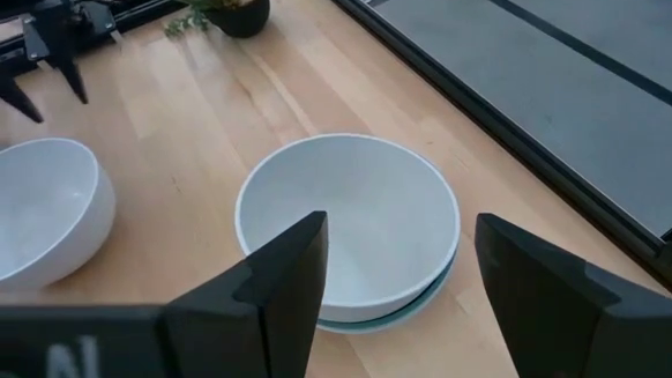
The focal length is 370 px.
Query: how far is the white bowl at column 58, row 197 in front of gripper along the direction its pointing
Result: 10.1 in
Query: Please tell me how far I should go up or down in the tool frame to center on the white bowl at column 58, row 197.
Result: 4.2 in down
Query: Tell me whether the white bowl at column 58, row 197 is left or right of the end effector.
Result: left
